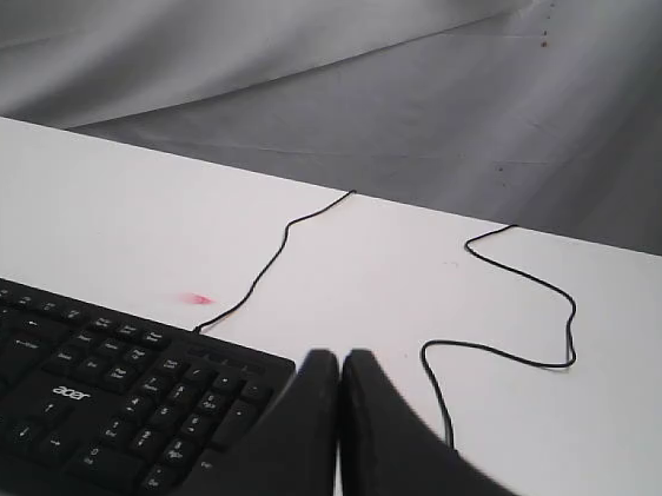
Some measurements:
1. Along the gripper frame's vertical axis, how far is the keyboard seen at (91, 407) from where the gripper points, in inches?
Go 5 inches down.
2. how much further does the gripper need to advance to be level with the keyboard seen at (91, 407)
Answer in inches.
Roughly 7 inches.
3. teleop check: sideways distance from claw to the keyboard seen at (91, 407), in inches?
It's 5 inches to the left.
